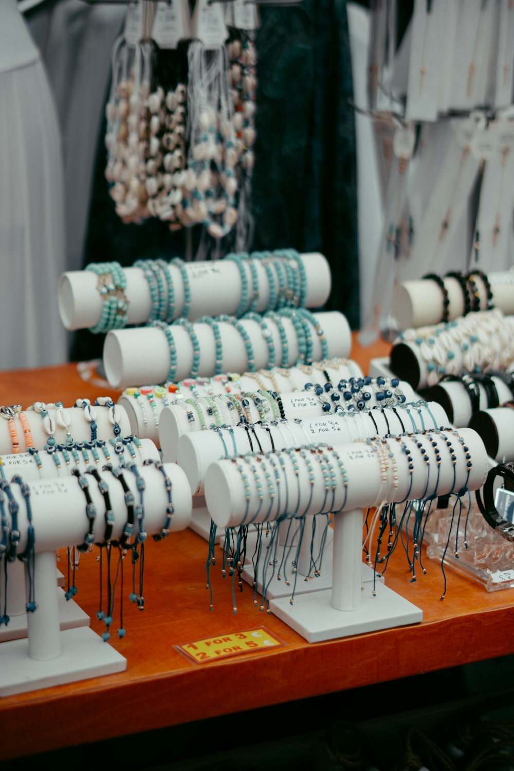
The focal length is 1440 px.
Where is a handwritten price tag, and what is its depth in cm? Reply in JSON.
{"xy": [230, 645], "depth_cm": 135.6}
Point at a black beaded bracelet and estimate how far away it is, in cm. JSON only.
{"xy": [128, 504], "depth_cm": 128.6}
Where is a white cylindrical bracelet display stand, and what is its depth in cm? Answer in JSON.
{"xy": [348, 500], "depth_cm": 135.2}
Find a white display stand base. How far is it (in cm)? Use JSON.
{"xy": [345, 621], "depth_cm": 137.7}
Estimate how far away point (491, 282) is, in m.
1.97
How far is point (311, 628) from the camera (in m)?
1.36
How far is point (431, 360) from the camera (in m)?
1.78
